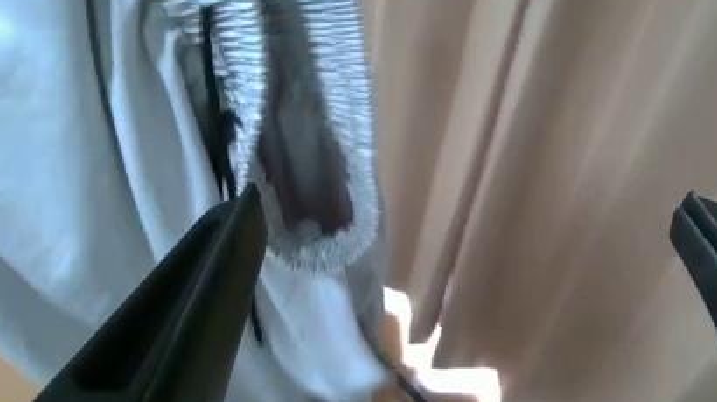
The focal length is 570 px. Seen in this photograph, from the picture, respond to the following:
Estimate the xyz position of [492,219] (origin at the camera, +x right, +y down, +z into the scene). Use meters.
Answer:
(0.198, 0.027, 0.823)

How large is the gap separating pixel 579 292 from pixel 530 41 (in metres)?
0.36

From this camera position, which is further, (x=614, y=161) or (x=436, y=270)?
(x=436, y=270)

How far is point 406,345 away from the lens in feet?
3.74

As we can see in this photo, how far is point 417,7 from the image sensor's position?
708 millimetres

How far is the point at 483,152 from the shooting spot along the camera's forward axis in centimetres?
82.3

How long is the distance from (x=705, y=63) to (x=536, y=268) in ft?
1.28

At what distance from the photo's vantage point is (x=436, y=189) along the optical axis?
0.88 meters

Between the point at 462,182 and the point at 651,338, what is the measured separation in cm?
35.2

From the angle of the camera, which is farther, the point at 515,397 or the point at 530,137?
the point at 515,397

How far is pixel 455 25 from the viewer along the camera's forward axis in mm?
666

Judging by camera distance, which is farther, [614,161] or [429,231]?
[429,231]

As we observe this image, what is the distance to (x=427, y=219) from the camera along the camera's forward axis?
3.061ft

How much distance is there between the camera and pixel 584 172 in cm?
68.9

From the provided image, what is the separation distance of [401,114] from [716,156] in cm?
42.6

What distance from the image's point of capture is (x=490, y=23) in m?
0.68

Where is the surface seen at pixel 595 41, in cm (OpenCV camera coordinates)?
(24.5, -16.6, 57.0)

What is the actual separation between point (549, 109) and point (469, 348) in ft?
1.81

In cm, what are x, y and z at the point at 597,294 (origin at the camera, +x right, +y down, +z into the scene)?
(33.4, 13.0, 75.4)

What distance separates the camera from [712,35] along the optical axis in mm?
513

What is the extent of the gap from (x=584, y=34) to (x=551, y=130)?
126 millimetres
